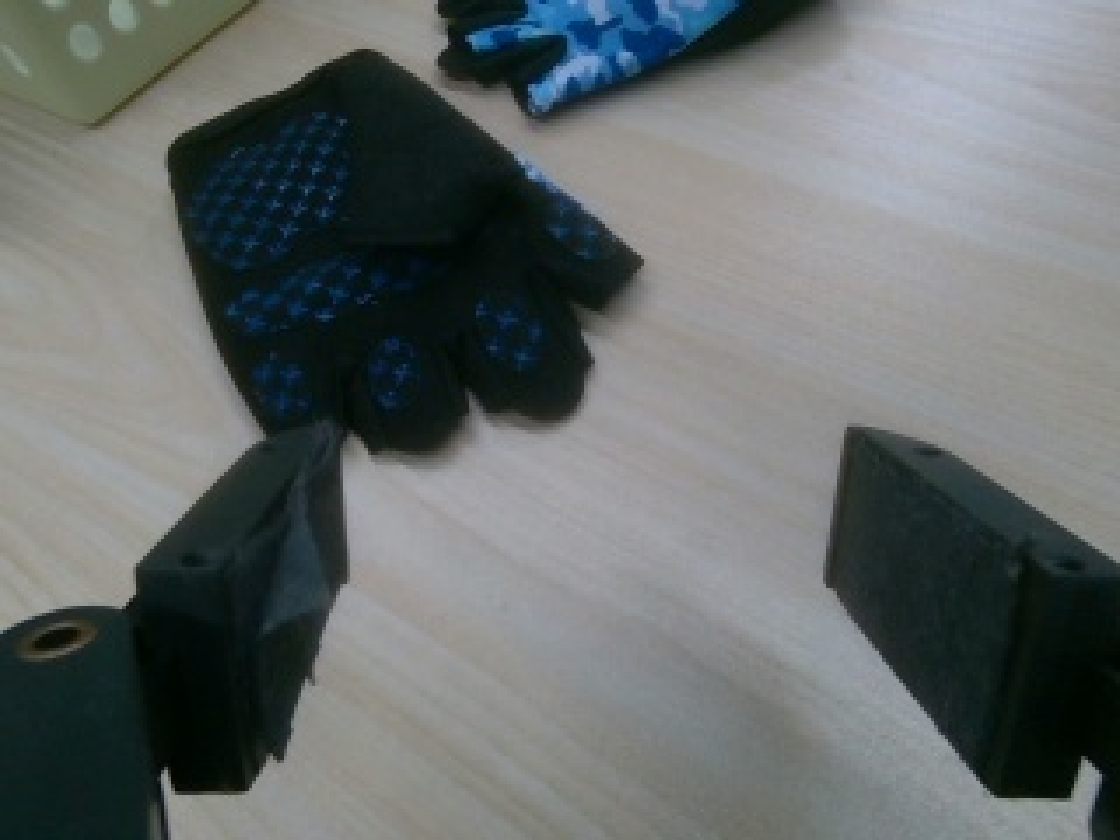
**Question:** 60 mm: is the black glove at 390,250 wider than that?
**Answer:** yes

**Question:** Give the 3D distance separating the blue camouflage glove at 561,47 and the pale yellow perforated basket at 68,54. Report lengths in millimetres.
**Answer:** Estimated: 140 mm.

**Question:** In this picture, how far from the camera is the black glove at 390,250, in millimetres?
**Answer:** The depth is 176 mm.

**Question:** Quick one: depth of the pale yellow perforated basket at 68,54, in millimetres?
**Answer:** Around 214 mm.

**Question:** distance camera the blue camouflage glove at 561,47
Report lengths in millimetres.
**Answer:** The blue camouflage glove at 561,47 sits about 209 mm away.

